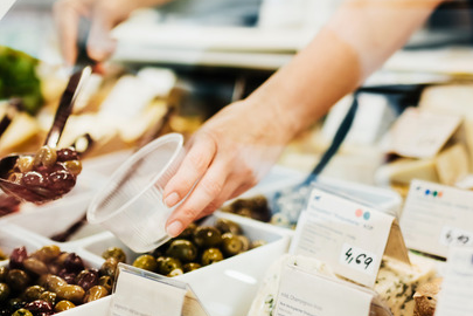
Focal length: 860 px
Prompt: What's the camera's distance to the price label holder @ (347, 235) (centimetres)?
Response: about 75.5 cm

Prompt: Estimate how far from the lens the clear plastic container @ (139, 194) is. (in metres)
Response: about 0.717 m

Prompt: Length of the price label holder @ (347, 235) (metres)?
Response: about 0.104 m

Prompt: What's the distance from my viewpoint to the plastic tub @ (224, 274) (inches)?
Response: about 30.6 in

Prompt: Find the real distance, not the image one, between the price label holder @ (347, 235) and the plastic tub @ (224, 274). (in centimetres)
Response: about 11.8 cm

